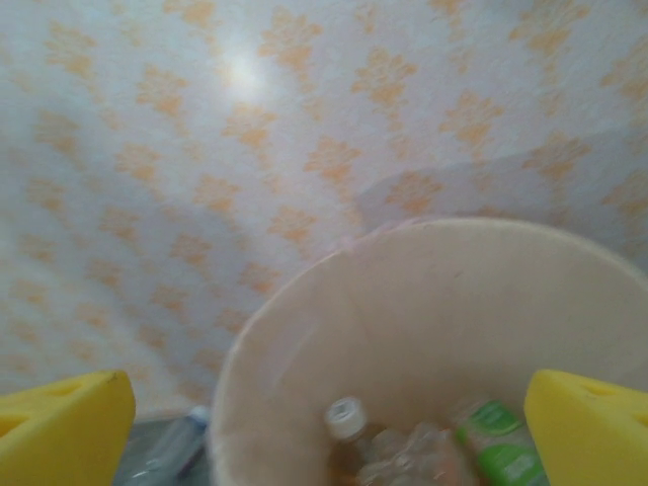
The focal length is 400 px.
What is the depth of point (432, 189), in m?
0.42
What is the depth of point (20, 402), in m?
0.07
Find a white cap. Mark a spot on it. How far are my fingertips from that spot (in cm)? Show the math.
Where the fingertips would meet: pixel (329, 388), depth ≈ 9.3 cm
White cap: pixel (345, 417), depth ≈ 34.1 cm
Forward = object depth - fingertip depth = 34.1 - 9.3 = 24.8 cm
Right of the fingertips ≈ 1.5 cm
Down from the fingertips ≈ 11.9 cm
Distance = √(forward² + right² + down²) = √(24.8² + 1.5² + 11.9²) = 27.5 cm
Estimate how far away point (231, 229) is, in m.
0.48
